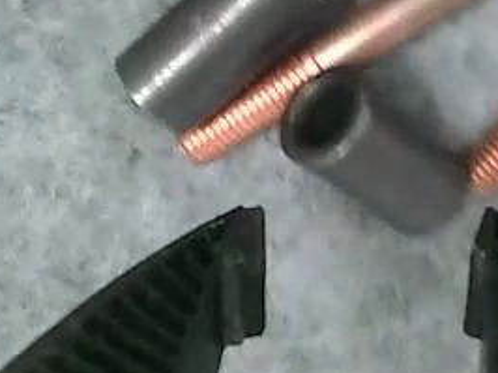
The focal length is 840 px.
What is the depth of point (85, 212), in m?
0.162
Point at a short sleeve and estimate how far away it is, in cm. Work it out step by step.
Location: (351, 150)
Edges: (345, 194), (407, 115)
Size in the image = √((407 - 345)² + (194 - 115)²) = 100 px
Actual size ≈ 1.8 cm
Depth = focal length · actual size / size in the image = 840 · 1.8 / 100 = 15.1 cm
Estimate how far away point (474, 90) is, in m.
0.163
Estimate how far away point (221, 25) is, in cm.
13.6
